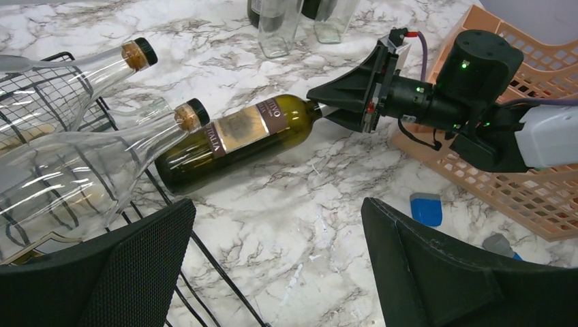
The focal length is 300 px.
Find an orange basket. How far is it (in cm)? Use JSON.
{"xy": [534, 195], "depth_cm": 44.1}
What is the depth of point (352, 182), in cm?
47.4
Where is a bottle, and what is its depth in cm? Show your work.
Position in the image: (247, 136)
Edges: (159, 175), (321, 104)
Apparent span = √((321 - 159)² + (175 - 104)²) = 177 px
True span ≈ 22.8 cm
Distance from the camera = focal length × true span / apparent span = 300 × 22.8 / 177 = 38.6 cm
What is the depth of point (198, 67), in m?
0.504
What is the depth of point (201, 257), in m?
0.392
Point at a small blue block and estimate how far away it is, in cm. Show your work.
Position in the image: (424, 201)
Edges: (411, 209), (442, 209)
Apparent span = 442 - 411 = 31 px
True span ≈ 4.7 cm
Distance from the camera = focal length × true span / apparent span = 300 × 4.7 / 31 = 45.5 cm
